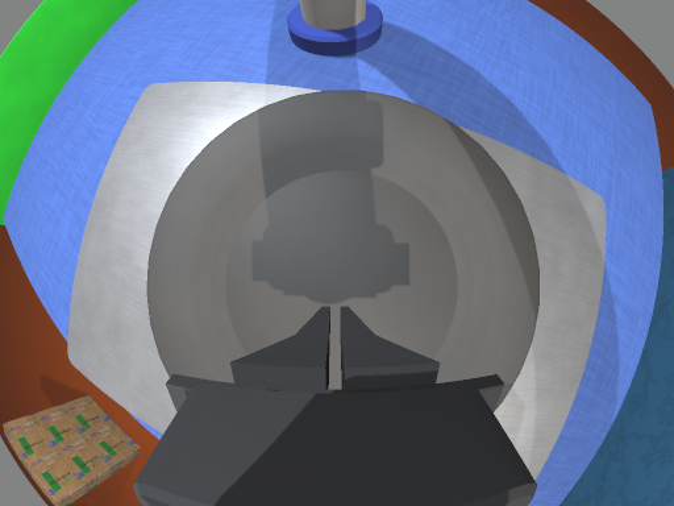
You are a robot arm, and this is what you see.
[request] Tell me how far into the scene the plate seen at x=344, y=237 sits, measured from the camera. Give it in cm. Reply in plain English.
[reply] 17.5cm from the camera.
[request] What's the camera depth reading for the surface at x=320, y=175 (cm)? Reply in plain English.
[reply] It's roughly 18.1cm from the lens.
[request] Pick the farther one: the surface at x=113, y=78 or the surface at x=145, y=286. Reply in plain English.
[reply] The surface at x=113, y=78 is more distant.
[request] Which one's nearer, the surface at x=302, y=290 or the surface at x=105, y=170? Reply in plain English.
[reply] That's the surface at x=302, y=290.
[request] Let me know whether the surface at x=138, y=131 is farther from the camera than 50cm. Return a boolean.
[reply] false
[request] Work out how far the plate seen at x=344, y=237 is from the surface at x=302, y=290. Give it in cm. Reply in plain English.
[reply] Estimated: 4.3cm.
